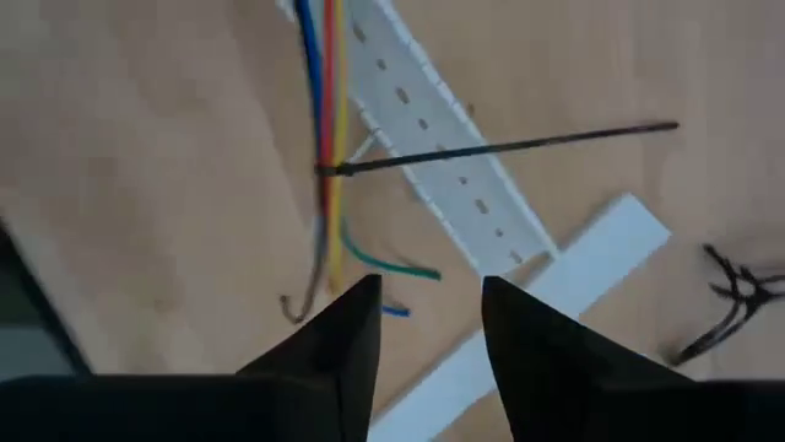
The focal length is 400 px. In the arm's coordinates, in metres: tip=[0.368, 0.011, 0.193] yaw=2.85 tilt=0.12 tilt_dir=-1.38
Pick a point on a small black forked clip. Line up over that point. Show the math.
Small black forked clip: pixel (736, 301)
Going straight down, the gripper lands at: (429, 182)
Gap right in the image: about 0.241 m
Gap up in the image: about -0.091 m
Image right, in the arm's axes = (cos(yaw), sin(yaw)) = (cos(2.85), sin(2.85)) = (-0.958, 0.287)
Image up, in the arm's axes = (-sin(yaw), cos(yaw)) = (-0.287, -0.958)
Move = gap right * image right + gap up * image up = 0.241 * (-0.958, 0.287) + (-0.091) * (-0.287, -0.958) = (-0.205, 0.156) m
Goal = tip + move = (0.368, 0.011) + (-0.205, 0.156) = (0.163, 0.167) m
Distance to move = sqrt((-0.205)^2 + 0.156^2) = 0.258 m
Lined up already (within 0.02 m)? 0.258 >= 0.02, so no
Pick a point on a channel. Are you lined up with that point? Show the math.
Channel: pixel (454, 184)
Going straight down, the gripper lands at: (429, 182)
Gap right in the image: about 0.018 m
Gap up in the image: about -0.002 m
Image right, in the arm's axes = (cos(yaw), sin(yaw)) = (cos(2.85), sin(2.85)) = (-0.958, 0.287)
Image up, in the arm's axes = (-sin(yaw), cos(yaw)) = (-0.287, -0.958)
Move = gap right * image right + gap up * image up = 0.018 * (-0.958, 0.287) + (-0.002) * (-0.287, -0.958) = (-0.017, 0.007) m
Goal = tip + move = (0.368, 0.011) + (-0.017, 0.007) = (0.351, 0.018) m
Distance to move = sqrt((-0.017)^2 + 0.007^2) = 0.018 m
Lined up (within 0.02 m)? 0.018 < 0.02, so yes
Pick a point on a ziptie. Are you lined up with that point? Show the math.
Ziptie: pixel (515, 145)
Going straight down, the gripper lands at: (429, 182)
Gap right in the image: about 0.062 m
Gap up in the image: about 0.028 m
Image right, in the arm's axes = (cos(yaw), sin(yaw)) = (cos(2.85), sin(2.85)) = (-0.958, 0.287)
Image up, in the arm's axes = (-sin(yaw), cos(yaw)) = (-0.287, -0.958)
Move = gap right * image right + gap up * image up = 0.062 * (-0.958, 0.287) + 0.028 * (-0.287, -0.958) = (-0.067, -0.009) m
Goal = tip + move = (0.368, 0.011) + (-0.067, -0.009) = (0.301, 0.002) m
Distance to move = sqrt((-0.067)^2 + (-0.009)^2) = 0.068 m
Lined up (within 0.02 m)? 0.068 >= 0.02, so no
